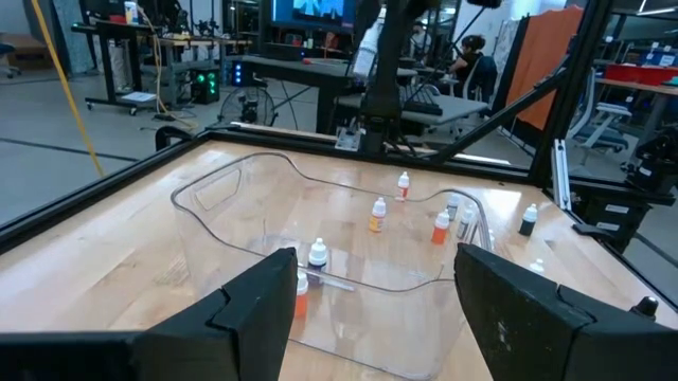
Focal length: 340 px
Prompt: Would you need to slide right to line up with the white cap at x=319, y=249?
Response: no

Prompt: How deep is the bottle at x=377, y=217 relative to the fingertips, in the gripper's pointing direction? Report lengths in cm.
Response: 36.7 cm

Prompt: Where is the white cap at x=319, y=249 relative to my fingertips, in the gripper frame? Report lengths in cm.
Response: left 3.4 cm, down 11.7 cm and forward 21.3 cm

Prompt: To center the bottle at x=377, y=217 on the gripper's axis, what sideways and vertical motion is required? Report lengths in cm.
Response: right 4.1 cm and down 14.9 cm

